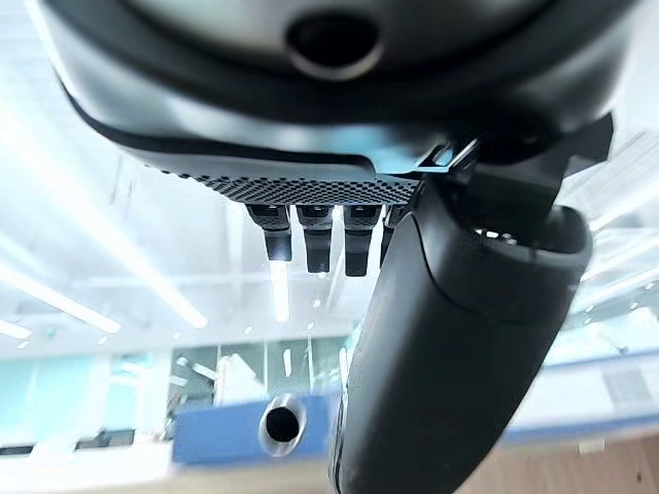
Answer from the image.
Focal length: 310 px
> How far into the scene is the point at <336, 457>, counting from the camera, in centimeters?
8.6 centimeters.
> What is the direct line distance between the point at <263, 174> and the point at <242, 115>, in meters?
0.020 meters.
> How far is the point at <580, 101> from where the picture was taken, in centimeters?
4.5 centimeters.
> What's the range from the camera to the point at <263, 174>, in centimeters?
6.7 centimeters.
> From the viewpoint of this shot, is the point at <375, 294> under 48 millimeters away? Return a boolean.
False
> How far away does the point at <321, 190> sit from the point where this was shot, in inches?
3.2 inches.
